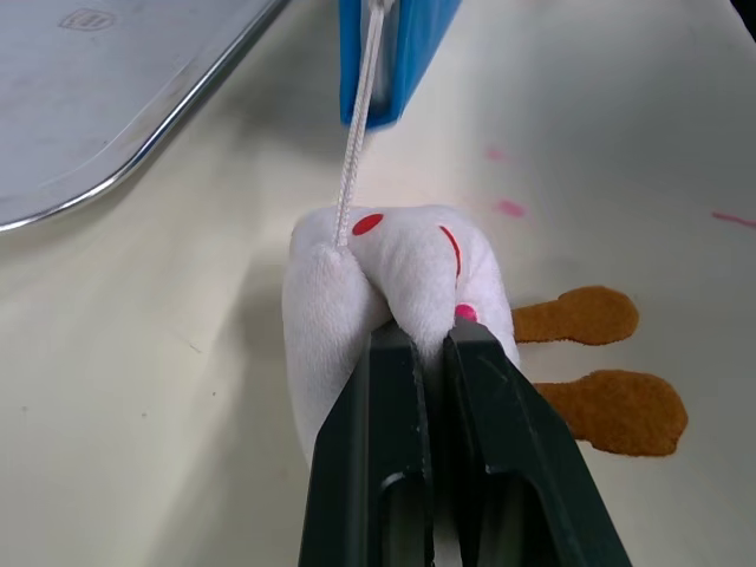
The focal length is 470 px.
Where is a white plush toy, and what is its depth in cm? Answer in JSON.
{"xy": [397, 278], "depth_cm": 8.8}
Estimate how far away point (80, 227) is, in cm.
14.6
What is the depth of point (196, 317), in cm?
13.1
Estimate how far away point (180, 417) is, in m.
0.114
